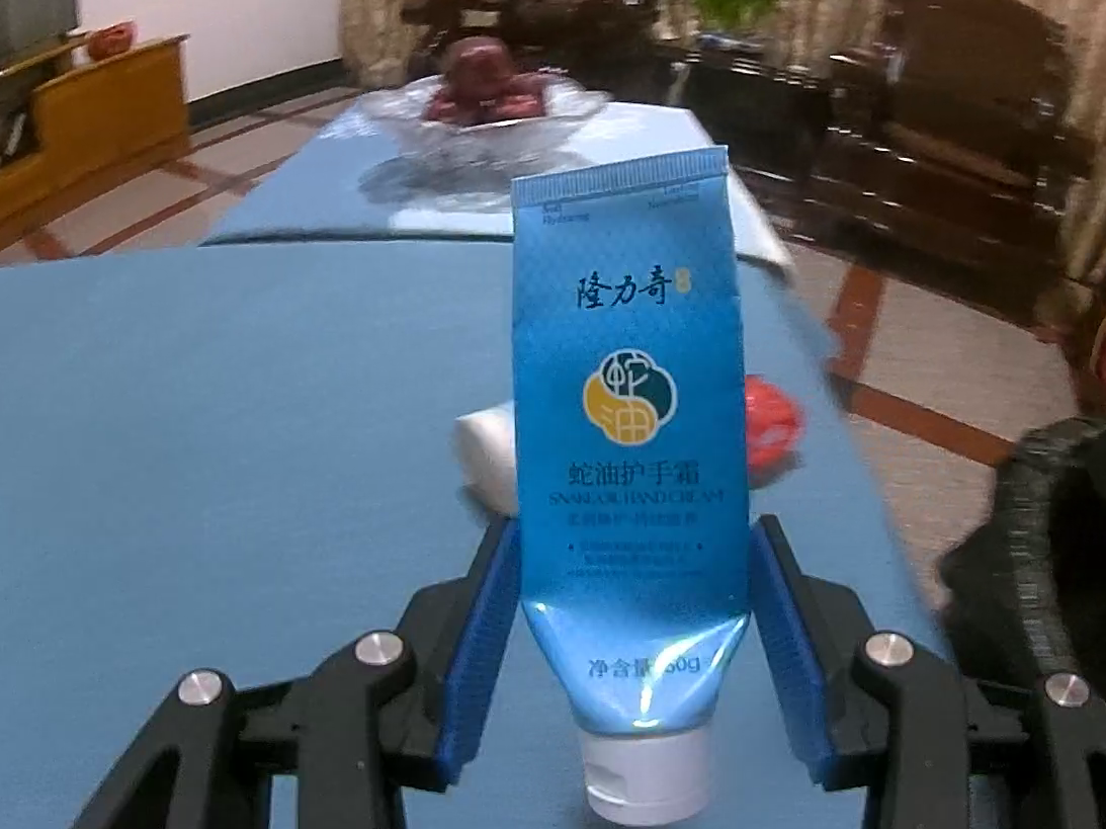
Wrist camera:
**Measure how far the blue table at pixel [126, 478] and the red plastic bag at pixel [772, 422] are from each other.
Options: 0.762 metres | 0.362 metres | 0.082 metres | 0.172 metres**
0.362 metres

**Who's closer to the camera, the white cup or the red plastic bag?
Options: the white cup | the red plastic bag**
the white cup

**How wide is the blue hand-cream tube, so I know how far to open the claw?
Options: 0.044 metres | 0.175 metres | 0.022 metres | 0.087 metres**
0.044 metres

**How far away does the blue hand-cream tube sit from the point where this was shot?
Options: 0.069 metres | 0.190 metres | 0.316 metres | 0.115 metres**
0.115 metres

